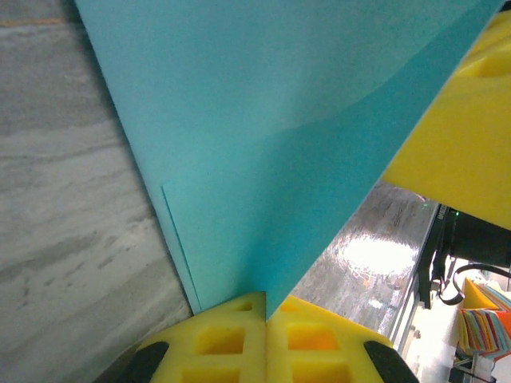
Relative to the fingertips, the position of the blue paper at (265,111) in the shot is higher.
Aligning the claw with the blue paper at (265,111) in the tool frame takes 0.00 metres to the right and 0.06 metres up.
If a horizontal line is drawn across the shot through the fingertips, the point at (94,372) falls below it.
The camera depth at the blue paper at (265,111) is 0.08 metres.
